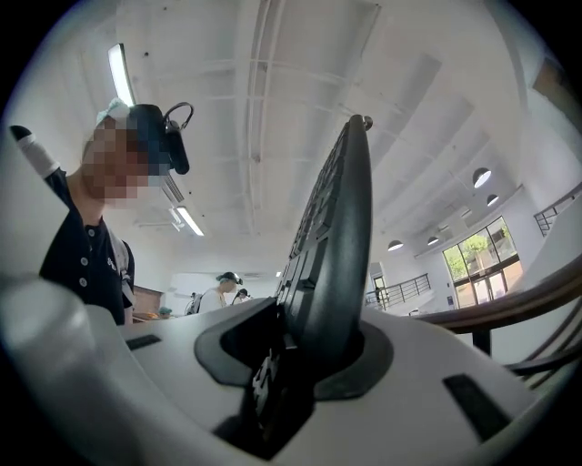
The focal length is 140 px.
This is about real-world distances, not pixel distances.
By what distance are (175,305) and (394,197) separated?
8.120m

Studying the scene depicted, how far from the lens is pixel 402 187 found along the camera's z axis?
3.258 meters

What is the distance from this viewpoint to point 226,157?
209.0cm

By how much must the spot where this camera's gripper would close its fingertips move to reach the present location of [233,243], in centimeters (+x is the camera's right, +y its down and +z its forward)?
(-211.6, 37.7, 437.1)

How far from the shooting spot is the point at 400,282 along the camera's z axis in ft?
15.997

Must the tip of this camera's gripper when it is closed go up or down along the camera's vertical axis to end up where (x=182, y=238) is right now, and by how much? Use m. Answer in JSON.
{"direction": "down", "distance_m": 0.224}

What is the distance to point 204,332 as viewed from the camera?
49 millimetres

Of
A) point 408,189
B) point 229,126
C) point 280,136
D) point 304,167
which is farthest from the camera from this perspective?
point 408,189

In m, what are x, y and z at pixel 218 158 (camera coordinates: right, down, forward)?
(-1.349, -1.276, 2.085)

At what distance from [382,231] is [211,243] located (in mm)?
6517

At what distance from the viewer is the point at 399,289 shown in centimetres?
483.9

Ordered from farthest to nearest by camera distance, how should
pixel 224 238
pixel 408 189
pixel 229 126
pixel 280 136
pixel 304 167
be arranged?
pixel 224 238 → pixel 408 189 → pixel 304 167 → pixel 280 136 → pixel 229 126

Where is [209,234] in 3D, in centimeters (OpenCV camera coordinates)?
(-277.5, 11.1, 404.7)

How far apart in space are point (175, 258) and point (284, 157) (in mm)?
4809

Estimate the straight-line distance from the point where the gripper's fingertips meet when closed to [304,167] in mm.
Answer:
2892

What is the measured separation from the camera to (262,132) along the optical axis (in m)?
1.846

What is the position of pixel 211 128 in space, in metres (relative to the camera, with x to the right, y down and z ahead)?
(-1.270, -1.553, 1.611)

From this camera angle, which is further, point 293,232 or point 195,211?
point 293,232

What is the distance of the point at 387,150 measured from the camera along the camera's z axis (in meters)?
2.416

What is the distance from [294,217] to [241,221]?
5.065ft

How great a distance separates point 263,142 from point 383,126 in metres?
2.276

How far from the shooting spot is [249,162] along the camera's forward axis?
226.7cm

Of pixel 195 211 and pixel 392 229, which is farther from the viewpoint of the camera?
pixel 392 229

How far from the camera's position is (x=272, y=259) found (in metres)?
4.787

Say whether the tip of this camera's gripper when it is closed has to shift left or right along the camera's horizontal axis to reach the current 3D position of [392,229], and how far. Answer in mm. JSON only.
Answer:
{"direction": "right", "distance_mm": 3915}

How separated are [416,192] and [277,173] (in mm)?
4162

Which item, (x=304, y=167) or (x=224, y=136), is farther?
(x=304, y=167)
